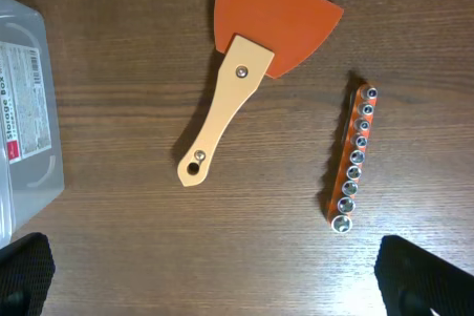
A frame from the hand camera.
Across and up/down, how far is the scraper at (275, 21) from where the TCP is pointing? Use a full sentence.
The end effector points straight at the scraper after shifting 4.9 cm right and 3.5 cm up.

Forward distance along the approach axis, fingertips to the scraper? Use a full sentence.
Measured along the approach axis, the fingertips are short of the scraper by 20.5 cm.

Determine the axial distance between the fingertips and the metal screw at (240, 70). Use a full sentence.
Moving straight along its axis, the tool tip reaches the level of the metal screw at (240, 70) after 19.6 cm.

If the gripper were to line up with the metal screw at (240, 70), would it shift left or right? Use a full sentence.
The metal screw at (240, 70) is positioned to the gripper's right.

